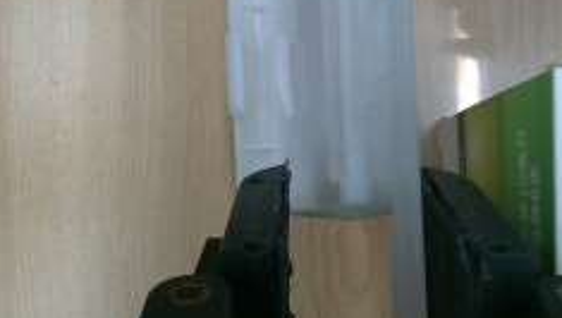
pixel column 359, row 139 compared to pixel column 3, row 292, nearer:
pixel column 359, row 139
pixel column 486, row 304 compared to pixel column 99, row 27, nearer:
pixel column 486, row 304
pixel column 142, row 13 / pixel column 3, row 292 distance (cm):
11.2
pixel column 37, row 264 camera range (cm):
18.9
pixel column 142, row 13 distance from viewpoint (cm):
18.7
distance camera to pixel column 214, row 72 (cm):
18.3
